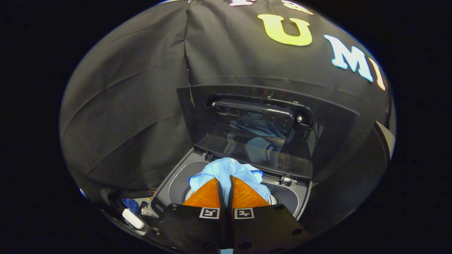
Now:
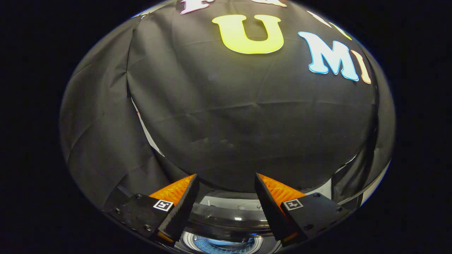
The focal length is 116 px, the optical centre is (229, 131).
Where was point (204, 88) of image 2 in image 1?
[250, 61]
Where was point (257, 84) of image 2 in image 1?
[290, 65]
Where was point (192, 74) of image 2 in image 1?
[241, 49]
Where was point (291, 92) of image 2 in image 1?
[316, 76]
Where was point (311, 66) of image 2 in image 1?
[334, 61]
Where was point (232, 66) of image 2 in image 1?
[273, 49]
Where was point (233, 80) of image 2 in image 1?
[273, 59]
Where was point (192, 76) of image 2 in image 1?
[241, 51]
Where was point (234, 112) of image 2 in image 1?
[270, 83]
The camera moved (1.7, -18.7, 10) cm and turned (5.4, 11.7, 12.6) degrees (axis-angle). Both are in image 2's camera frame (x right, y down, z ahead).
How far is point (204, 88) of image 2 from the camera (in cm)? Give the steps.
Same point in image 1: (250, 61)
Lens distortion: too large to triangulate
Depth by eye ≈ 48.2 cm
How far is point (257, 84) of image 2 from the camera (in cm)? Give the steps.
Same point in image 1: (290, 65)
Lens distortion: too large to triangulate
Depth by eye ≈ 46.8 cm
